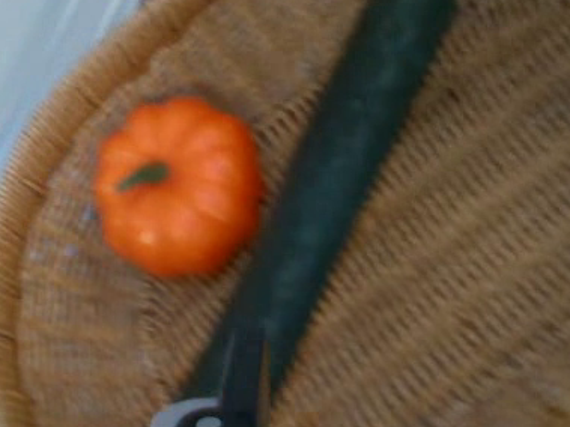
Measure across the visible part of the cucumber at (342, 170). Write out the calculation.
Physical size ≈ 3.6 cm
Endpoints: (297, 149), (372, 184)
Size in the image = √((372 − 297)² + (184 − 149)²) = 83 px
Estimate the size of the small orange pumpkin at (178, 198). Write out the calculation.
Physical size ≈ 8.1 cm
Endpoints: (178, 98), (178, 274)
Size in the image = 274 − 98 = 176 px
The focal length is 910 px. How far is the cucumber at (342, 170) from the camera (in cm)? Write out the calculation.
Distance = focal length × physical size ÷ size in the image = 910 × 3.6 ÷ 83 = 39.5 cm
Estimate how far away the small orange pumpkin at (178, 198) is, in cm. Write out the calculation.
Distance = focal length × physical size ÷ size in the image = 910 × 8.1 ÷ 176 = 41.9 cm
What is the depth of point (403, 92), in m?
0.394
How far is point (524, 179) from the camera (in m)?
0.395
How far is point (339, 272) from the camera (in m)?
0.413
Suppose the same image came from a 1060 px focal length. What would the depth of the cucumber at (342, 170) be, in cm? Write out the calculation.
Distance = focal length × physical size ÷ size in the image = 1060 × 3.6 ÷ 83 = 46.0 cm
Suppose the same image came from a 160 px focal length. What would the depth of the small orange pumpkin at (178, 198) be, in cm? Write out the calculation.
Distance = focal length × physical size ÷ size in the image = 160 × 8.1 ÷ 176 = 7.4 cm
